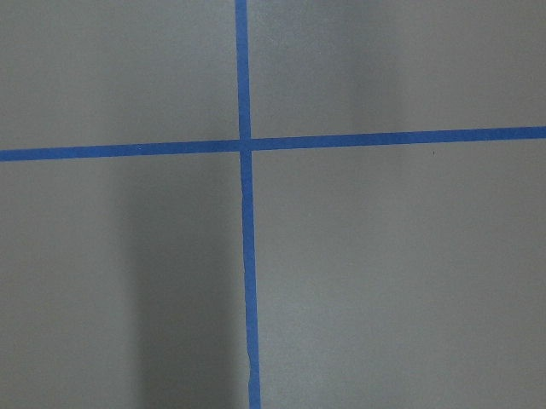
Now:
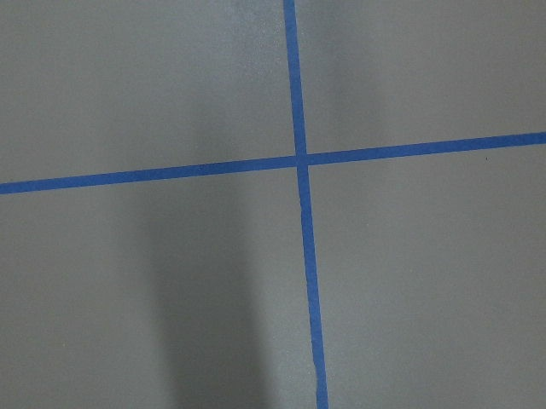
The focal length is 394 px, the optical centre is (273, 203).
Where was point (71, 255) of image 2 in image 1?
[5, 230]
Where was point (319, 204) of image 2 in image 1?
[261, 190]
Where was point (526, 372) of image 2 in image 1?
[463, 373]
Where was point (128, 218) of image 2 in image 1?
[65, 195]
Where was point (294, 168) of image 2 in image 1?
[237, 152]
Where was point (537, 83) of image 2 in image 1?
[491, 77]
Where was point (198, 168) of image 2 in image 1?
[139, 147]
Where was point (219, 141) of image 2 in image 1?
[162, 120]
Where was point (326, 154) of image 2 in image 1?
[270, 139]
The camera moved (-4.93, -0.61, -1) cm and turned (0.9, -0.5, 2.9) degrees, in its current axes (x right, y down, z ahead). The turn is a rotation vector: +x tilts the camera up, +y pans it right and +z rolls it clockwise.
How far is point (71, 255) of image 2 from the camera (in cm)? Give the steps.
Match in image 1: (5, 230)
Lens distortion: small
With the camera's turn undone = (5, 230) rotated by (-0.9, 0.5, -2.9) degrees = (11, 249)
Shift in x = 11 - 71 = -60 px
Pixels from centre = 11 - 273 = -262 px
Depth = (focal length * move right - pixels from centre * move ahead) / shift = (394 * (-4.93) - (-262) * (-1)) / (-60) = (-1942.42 - 262) / (-60) = -2204.42 / (-60) = 36.7 cm
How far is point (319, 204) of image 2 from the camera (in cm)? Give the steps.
Match in image 1: (261, 190)
Lens distortion: small
With the camera's turn undone = (261, 190) rotated by (-0.9, 0.5, -2.9) degrees = (264, 197)
Shift in x = 264 - 319 = -55 px
Pixels from centre = 264 - 273 = -9 px
Depth = (focal length * move right - pixels from centre * move ahead) / shift = (394 * (-4.93) - (-9) * (-1)) / (-55) = (-1942.42 - 9) / (-55) = -1951.42 / (-55) = 35.5 cm
